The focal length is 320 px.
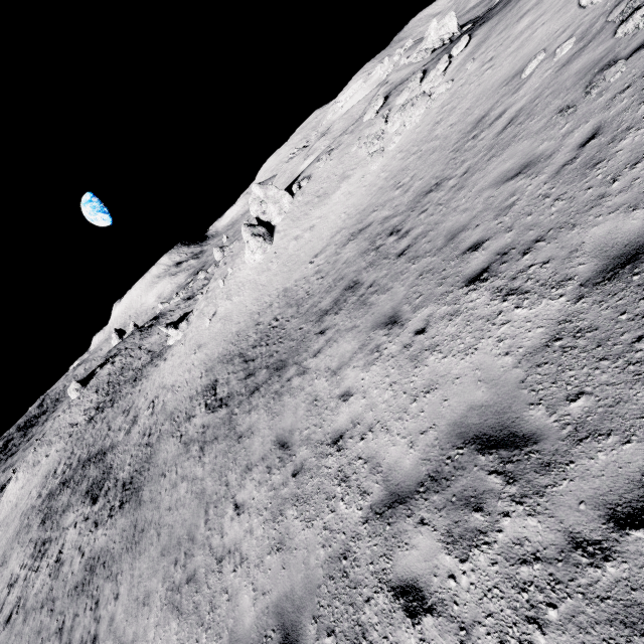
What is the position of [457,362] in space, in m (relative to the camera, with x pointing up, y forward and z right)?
(-0.64, 5.05, 2.12)

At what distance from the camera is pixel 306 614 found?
4730mm

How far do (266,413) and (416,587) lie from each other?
7.84m

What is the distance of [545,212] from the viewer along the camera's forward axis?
5324 mm

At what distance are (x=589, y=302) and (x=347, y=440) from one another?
4536 millimetres

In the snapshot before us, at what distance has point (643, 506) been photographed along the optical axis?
236cm

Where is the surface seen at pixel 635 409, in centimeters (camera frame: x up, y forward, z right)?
(-75, 276, 269)

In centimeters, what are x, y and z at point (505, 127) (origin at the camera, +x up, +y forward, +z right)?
(531, 879, 501)

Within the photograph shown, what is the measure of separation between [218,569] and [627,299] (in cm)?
909

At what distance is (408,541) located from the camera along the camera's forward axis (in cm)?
399

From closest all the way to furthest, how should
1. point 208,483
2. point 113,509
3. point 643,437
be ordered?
point 643,437, point 208,483, point 113,509

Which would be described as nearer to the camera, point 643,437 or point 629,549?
point 629,549

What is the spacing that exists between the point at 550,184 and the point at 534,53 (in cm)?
743

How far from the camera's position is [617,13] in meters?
7.00

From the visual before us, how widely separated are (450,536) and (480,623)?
0.75m

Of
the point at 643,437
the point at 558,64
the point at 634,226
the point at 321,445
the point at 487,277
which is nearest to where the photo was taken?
the point at 643,437

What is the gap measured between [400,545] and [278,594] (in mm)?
2895

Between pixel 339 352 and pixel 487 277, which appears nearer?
pixel 487 277

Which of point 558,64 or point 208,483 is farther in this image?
point 208,483

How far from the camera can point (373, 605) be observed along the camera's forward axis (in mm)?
3930

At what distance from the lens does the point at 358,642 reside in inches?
151

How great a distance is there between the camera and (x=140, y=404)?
98.2 ft

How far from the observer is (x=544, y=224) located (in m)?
5.16
